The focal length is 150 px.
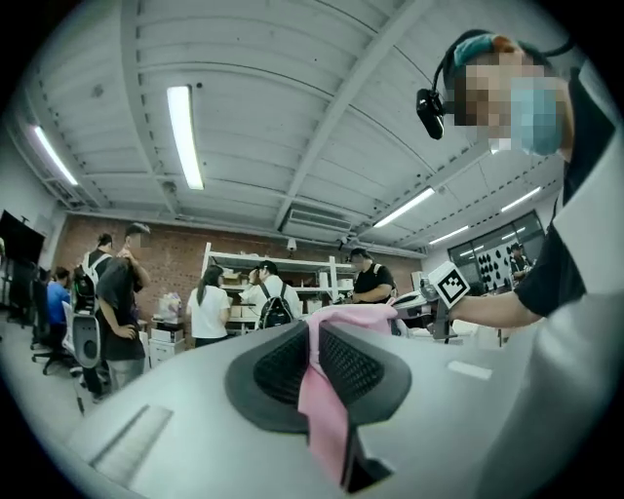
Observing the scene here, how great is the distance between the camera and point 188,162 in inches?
43.58

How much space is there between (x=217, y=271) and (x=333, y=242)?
8.336 ft

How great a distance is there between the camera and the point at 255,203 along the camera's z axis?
2.447 m

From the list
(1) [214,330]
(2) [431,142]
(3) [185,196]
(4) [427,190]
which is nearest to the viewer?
(1) [214,330]

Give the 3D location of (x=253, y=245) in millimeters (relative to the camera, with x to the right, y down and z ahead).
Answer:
(-1110, -76, 2735)

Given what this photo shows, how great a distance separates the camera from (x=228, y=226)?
2.543 meters

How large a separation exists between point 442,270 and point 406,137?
6.414 ft

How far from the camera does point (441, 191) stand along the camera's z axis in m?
2.086

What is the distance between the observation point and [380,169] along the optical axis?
6.015ft

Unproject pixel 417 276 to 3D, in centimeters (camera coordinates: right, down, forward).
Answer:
(346.4, 89.0, 413.6)

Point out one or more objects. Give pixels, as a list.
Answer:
- pink cloth [326, 410]

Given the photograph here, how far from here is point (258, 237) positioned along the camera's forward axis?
9.334 ft

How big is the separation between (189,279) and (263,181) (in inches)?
79.73

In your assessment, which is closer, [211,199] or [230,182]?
[230,182]

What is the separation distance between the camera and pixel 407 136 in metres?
1.319

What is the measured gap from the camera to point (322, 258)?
322.7cm

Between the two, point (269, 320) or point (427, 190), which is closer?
point (269, 320)

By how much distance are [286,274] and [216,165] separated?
2.114m
